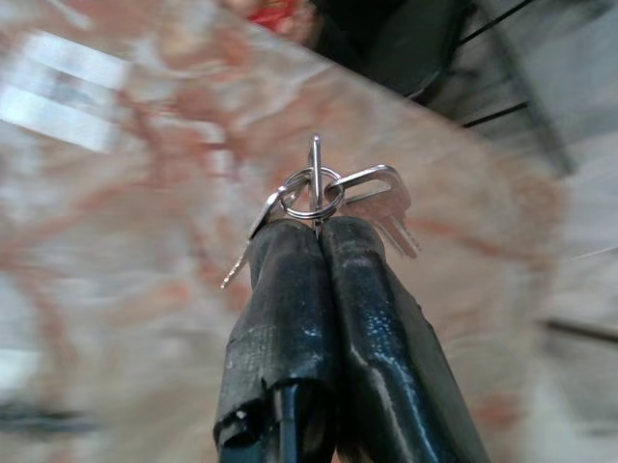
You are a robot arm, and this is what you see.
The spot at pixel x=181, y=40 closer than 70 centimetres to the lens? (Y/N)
Y
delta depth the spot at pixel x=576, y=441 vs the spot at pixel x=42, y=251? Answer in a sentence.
Subtracting the depth of the spot at pixel x=42, y=251 from that of the spot at pixel x=576, y=441 gives 43.6 centimetres.
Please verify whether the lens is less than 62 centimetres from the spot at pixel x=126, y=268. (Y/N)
Y
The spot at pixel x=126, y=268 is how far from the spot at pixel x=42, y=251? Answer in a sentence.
In the real scene, the spot at pixel x=42, y=251 and the spot at pixel x=126, y=268 are separated by 8.0 centimetres, point to point.
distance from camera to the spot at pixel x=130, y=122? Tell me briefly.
The depth of the spot at pixel x=130, y=122 is 41.3 centimetres.
